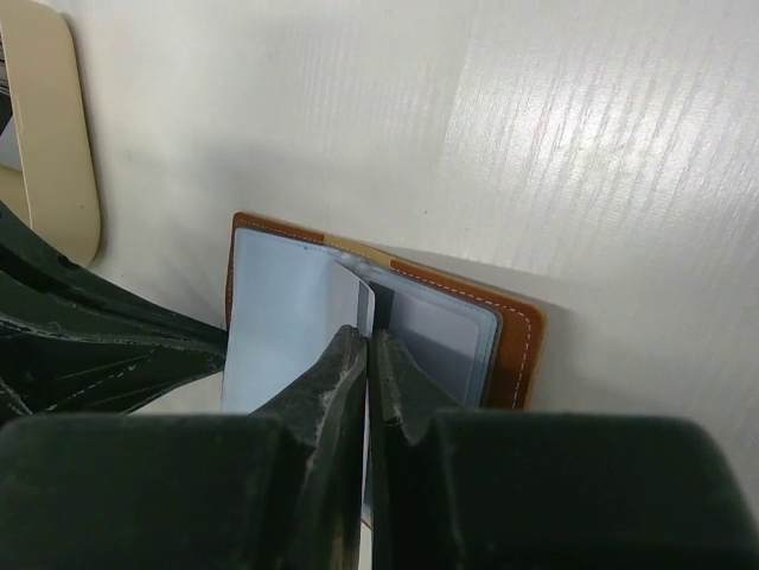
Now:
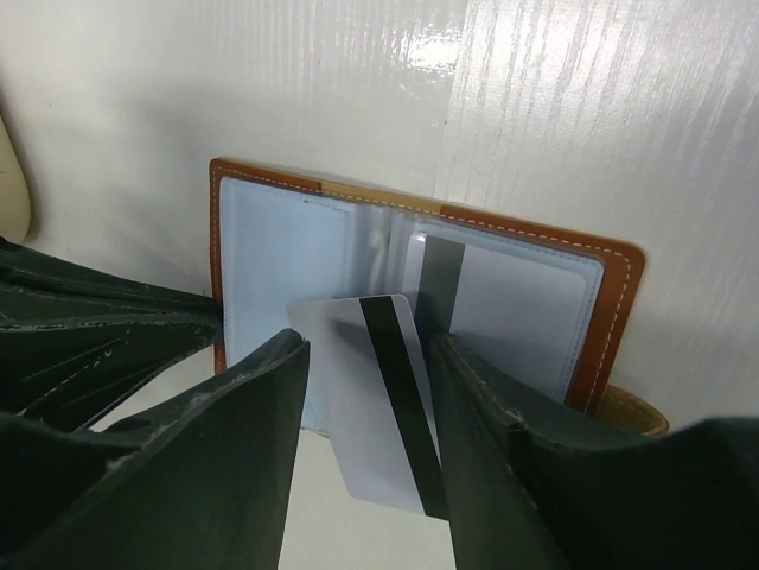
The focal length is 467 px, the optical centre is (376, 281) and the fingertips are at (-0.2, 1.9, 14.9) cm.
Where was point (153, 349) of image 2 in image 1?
[168, 369]
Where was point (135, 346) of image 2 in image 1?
[155, 364]
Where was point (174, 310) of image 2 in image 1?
[194, 338]
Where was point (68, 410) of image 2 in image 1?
[89, 410]
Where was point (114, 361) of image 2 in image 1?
[135, 375]
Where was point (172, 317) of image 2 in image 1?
[191, 344]
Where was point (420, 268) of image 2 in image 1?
[373, 312]
